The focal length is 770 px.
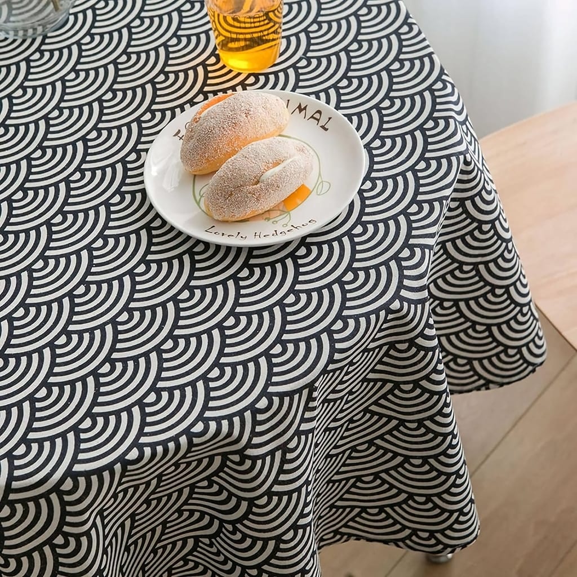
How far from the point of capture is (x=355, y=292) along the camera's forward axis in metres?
0.76

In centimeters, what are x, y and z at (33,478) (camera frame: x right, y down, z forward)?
(-22, 17, 67)

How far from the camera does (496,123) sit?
1859mm

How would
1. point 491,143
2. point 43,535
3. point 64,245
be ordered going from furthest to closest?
1. point 491,143
2. point 64,245
3. point 43,535

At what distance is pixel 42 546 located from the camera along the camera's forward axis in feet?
2.31

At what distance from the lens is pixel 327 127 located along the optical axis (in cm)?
91

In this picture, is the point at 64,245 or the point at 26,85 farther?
the point at 26,85

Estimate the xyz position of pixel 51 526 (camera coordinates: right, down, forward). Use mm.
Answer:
(-214, 214, 692)

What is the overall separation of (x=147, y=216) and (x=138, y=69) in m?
0.26

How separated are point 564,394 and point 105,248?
106 cm

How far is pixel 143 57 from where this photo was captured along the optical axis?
3.36 feet

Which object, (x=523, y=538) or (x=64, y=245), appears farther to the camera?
(x=523, y=538)

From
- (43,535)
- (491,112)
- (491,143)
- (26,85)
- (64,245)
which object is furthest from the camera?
(491,112)

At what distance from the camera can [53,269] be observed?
813mm

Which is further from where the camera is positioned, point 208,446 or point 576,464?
point 576,464

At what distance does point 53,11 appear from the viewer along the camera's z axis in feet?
3.52

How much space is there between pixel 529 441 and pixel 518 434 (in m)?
0.02

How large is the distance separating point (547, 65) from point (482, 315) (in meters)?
0.93

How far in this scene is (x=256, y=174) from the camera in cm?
81

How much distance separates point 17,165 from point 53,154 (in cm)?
4

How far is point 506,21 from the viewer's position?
1.64 metres

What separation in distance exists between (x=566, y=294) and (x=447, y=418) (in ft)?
0.93

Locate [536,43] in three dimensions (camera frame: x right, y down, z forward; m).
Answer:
(0.54, -0.53, 1.67)
